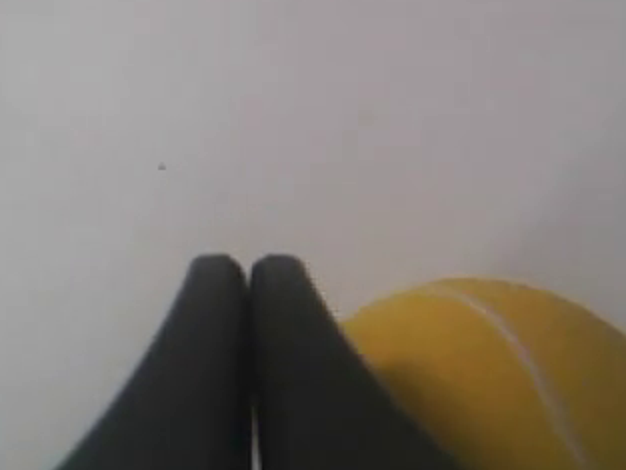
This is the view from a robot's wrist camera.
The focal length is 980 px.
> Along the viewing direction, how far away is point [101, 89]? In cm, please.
19.4
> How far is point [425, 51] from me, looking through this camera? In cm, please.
19.0
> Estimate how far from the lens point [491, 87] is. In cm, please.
18.8
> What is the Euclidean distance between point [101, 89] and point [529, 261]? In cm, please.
8.9
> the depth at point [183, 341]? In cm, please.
10.2
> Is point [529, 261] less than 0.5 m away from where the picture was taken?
Yes.
